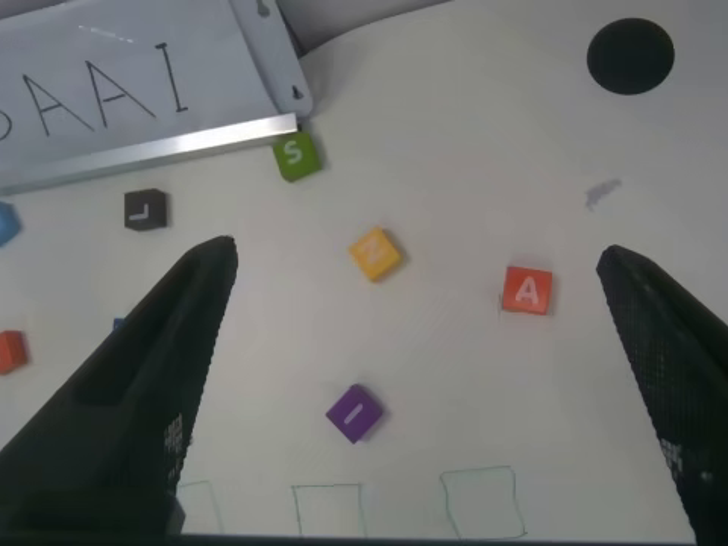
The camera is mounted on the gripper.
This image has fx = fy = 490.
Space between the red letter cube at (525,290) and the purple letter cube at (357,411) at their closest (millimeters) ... 111 mm
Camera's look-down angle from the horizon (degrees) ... 75 deg
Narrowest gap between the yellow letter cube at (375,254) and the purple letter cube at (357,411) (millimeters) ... 75 mm
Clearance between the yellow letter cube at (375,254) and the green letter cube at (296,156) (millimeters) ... 68 mm
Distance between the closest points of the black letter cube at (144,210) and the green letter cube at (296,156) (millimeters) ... 102 mm
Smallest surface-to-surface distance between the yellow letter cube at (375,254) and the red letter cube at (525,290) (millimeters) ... 74 mm
